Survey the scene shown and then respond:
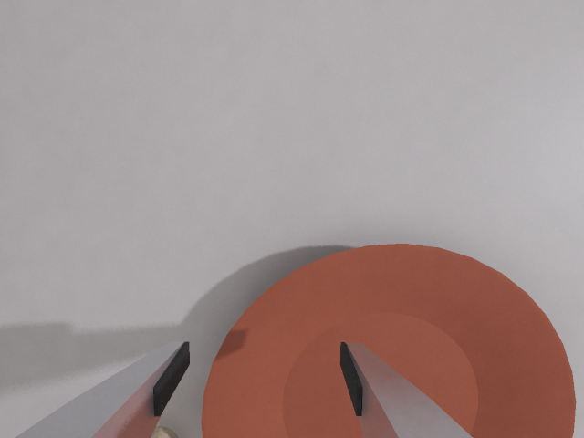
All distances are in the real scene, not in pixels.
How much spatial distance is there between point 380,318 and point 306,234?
7.6cm

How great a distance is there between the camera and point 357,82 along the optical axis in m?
0.176

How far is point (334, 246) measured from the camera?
0.618ft

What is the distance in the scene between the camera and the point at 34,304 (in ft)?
0.628

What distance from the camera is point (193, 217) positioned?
18.5cm

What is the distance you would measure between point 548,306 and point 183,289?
25.1 centimetres

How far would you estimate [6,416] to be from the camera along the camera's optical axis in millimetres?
201

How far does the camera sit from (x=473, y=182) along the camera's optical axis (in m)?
0.184

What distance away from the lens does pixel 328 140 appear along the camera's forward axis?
0.180 m

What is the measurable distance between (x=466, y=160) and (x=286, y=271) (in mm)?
138

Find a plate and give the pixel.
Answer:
[411,327]

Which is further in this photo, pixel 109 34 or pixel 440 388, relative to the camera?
pixel 440 388

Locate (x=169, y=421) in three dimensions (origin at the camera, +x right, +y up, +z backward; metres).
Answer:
(-0.088, -0.145, -0.203)

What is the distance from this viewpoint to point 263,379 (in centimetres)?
18.9

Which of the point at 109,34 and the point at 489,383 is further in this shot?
the point at 489,383

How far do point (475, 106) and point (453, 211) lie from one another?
0.067 m

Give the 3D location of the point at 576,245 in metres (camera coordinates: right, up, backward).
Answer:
(0.191, -0.017, -0.189)
